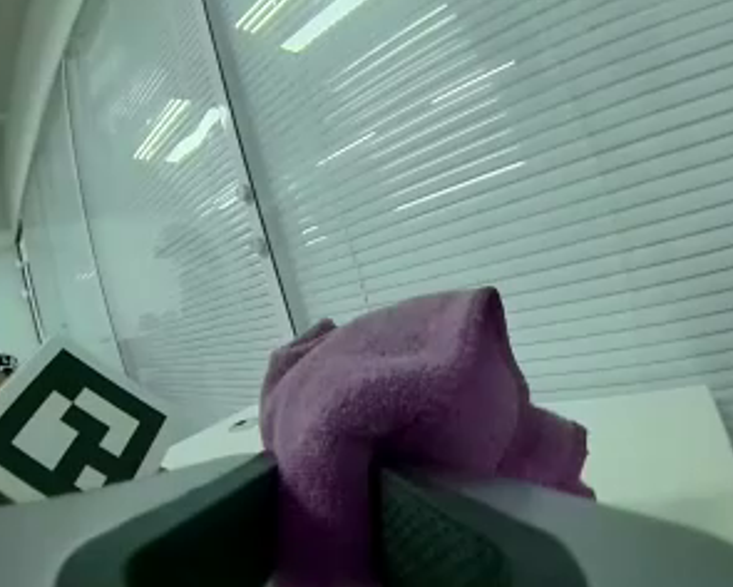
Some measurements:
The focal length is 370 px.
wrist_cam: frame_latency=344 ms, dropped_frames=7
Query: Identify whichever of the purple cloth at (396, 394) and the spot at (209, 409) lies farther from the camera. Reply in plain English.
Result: The spot at (209, 409) is further away.
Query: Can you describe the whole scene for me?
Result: A gripper with dark fingers holds a bunched purple cloth in the foreground, with a white surface behind it. A black and white square marker is tilted at the lower left. Glass panels with horizontal blinds fill the background and reflect bright ceiling lights.
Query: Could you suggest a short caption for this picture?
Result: Gripper lifting fabric in a bright office
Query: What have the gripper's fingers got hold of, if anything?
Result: A purple cloth
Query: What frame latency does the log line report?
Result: The log line reports a frame latency of 344 ms.
